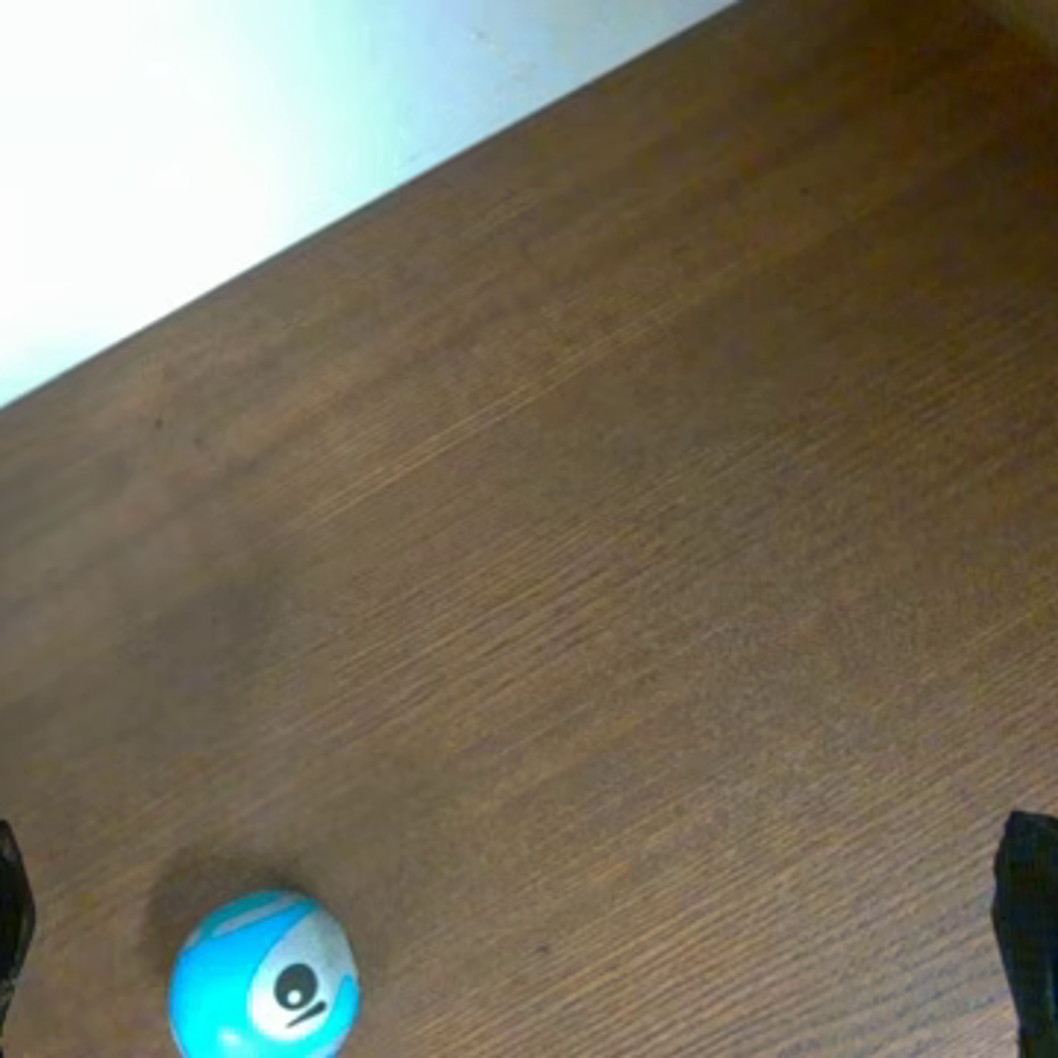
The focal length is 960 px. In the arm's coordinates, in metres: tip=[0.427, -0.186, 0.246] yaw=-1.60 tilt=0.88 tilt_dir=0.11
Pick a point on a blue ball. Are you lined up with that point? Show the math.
Blue ball: pixel (268, 994)
Spot straight below the gripper: (608, 943)
Offset right in the picture ~ -0.098 m
Offset up in the picture ~ -0.016 m
Picture right, in the arm's axes = (cos(yaw), sin(yaw)) = (cos(-1.60), sin(-1.60)) = (-0.029, -1.000)
Picture up, in the arm's axes = (-sin(yaw), cos(yaw)) = (1.000, -0.029)
Move = offset right * picture right + offset up * picture up = -0.098 * (-0.029, -1.000) + (-0.016) * (1.000, -0.029) = (-0.013, 0.098) m
Target = tip + move = (0.427, -0.186) + (-0.013, 0.098) = (0.414, -0.088) m
Length of the move = sqrt((-0.013)**2 + 0.098**2) = 0.099 m
Lined up (within 0.02 m)? 0.099 >= 0.02, so no
